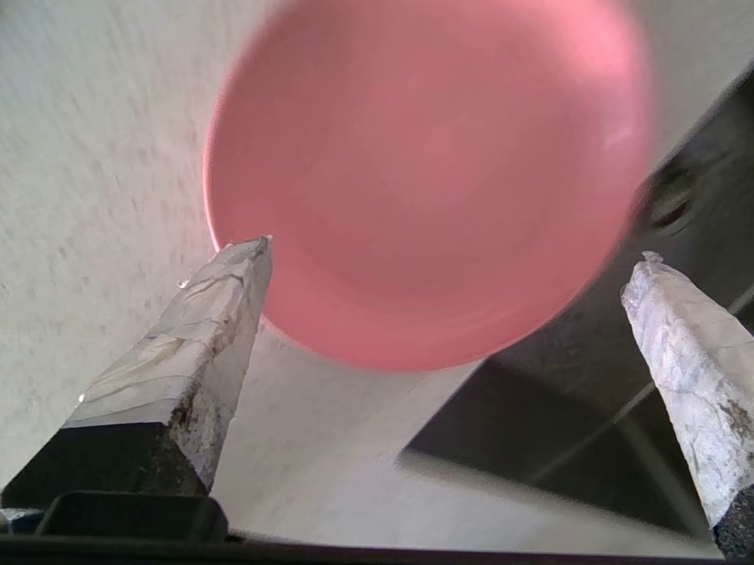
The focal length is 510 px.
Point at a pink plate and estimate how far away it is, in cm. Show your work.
Location: (428, 143)
Endpoints: (205, 185), (638, 185)
Size in pixels = 638 - 205 = 433 px
Actual size ≈ 20.6 cm
Depth = focal length * actual size / size in pixels = 510 * 20.6 / 433 = 24.3 cm
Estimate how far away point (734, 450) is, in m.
0.09
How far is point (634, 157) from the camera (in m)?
0.25
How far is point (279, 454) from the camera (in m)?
0.33
